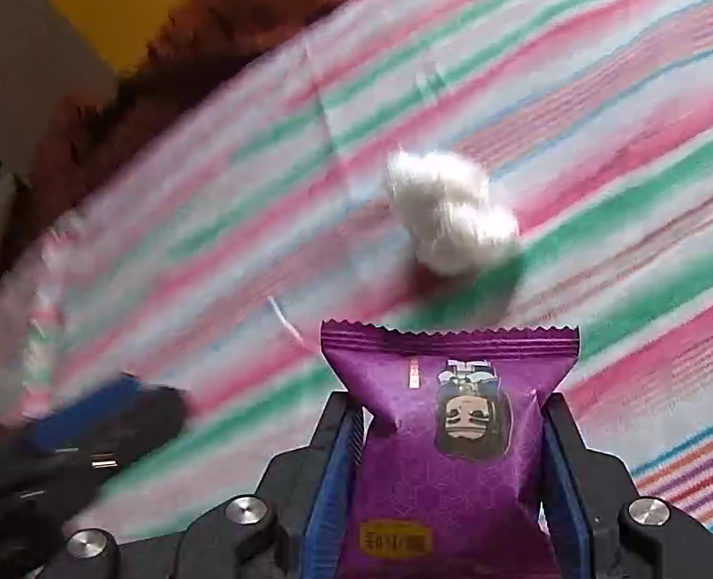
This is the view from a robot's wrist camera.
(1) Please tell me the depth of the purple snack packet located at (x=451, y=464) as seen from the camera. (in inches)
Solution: 3.8 inches from the camera.
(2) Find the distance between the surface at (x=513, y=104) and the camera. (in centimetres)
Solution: Looks like 26.4 centimetres.
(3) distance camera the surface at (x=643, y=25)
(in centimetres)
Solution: 23.8 centimetres from the camera.
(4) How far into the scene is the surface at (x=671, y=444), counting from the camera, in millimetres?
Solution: Roughly 158 millimetres.
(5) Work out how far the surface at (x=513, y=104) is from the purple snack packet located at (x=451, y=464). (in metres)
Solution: Approximately 0.220 metres.
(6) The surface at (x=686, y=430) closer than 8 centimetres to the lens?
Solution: no
